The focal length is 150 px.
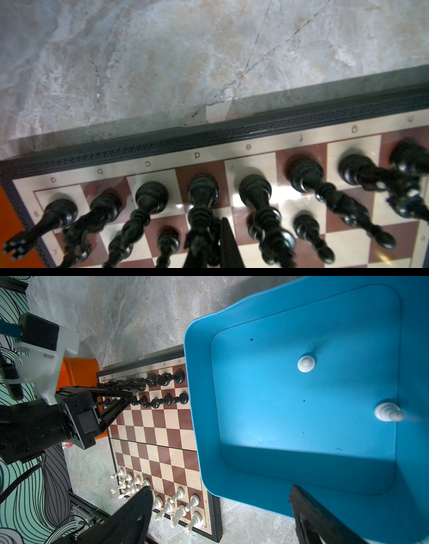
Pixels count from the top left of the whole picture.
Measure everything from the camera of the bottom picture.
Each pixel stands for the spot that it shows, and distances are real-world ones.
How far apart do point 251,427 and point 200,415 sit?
0.068 meters

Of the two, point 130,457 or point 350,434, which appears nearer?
point 350,434

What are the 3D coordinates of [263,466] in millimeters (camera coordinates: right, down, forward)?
(57, 73, 200)

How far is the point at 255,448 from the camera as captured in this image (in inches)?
7.93

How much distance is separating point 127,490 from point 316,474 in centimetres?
36.5

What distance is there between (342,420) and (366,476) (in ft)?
0.182

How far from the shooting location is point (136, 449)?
313 millimetres

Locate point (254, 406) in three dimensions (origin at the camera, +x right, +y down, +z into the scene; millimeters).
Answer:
(43, -3, 193)

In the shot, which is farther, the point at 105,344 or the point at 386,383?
the point at 105,344

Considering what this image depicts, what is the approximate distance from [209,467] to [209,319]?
16.0 centimetres

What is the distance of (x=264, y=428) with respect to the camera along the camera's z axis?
19.1cm

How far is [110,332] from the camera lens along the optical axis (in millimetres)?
319

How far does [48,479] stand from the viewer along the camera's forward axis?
1.921ft

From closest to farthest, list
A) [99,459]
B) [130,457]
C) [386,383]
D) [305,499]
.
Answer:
[305,499] → [386,383] → [130,457] → [99,459]

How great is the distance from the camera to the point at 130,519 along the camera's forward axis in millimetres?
73

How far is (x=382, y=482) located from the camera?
14.4cm

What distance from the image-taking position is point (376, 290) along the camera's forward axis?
0.418 ft
